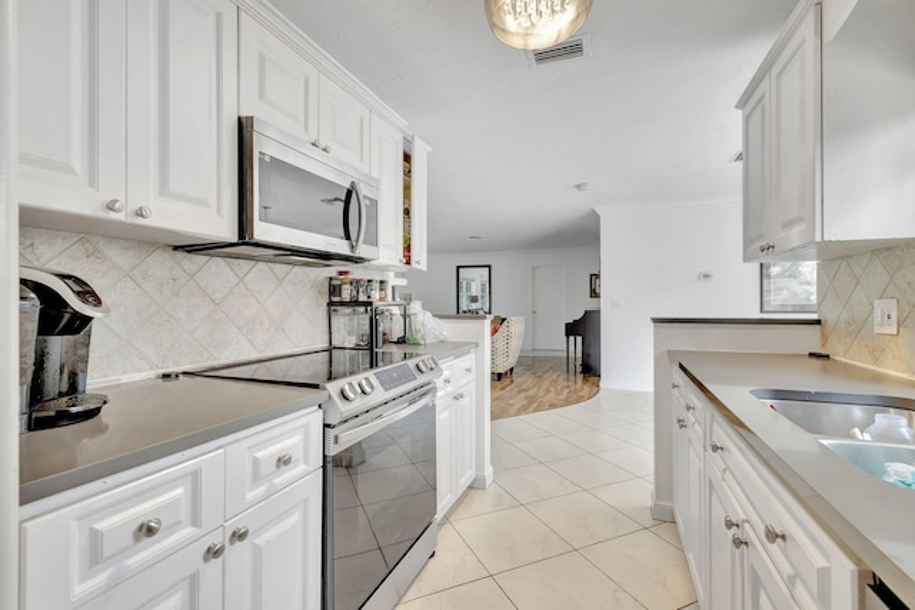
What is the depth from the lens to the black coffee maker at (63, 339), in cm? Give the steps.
Edge pixels: (63, 272), (65, 426)
Actual size across the line of sight ≈ 34.8 cm
Size in pixels = √((65 - 63)² + (426 - 272)²) = 154 px
Focal length ≈ 410 px
Distance from the camera = focal length · actual size / size in pixels = 410 · 34.8 / 154 = 92.6 cm
